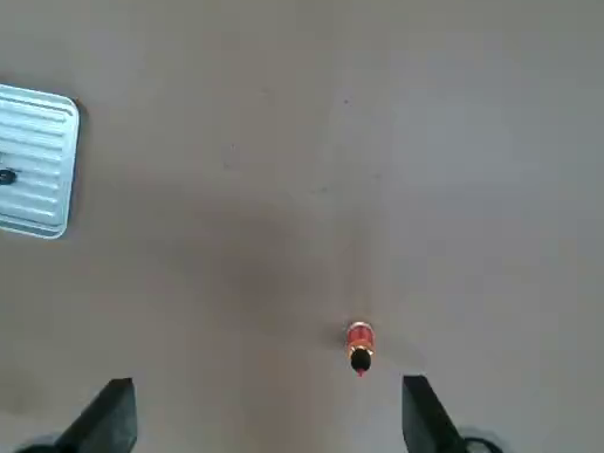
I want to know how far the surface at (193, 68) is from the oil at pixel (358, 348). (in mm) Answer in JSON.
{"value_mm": 412}
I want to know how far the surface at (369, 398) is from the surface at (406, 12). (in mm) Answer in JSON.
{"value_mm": 501}
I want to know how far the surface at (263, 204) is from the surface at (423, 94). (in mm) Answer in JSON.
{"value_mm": 244}
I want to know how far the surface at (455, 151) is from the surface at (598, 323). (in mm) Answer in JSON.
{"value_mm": 280}
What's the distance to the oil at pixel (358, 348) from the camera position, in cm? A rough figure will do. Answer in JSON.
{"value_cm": 54}
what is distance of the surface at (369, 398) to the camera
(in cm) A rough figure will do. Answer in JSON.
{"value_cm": 62}
